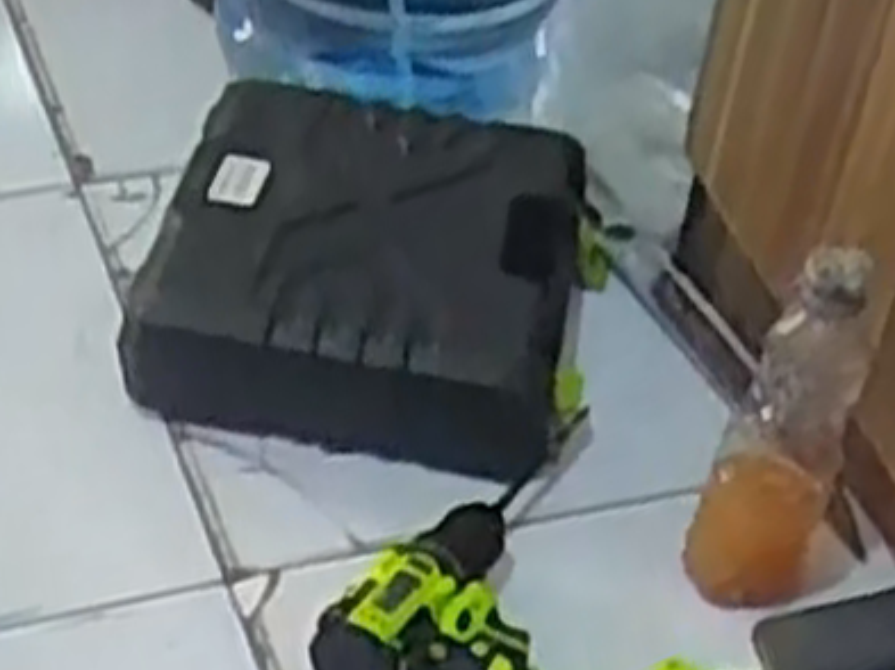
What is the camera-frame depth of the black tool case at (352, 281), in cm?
118.0
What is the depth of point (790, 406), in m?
0.960
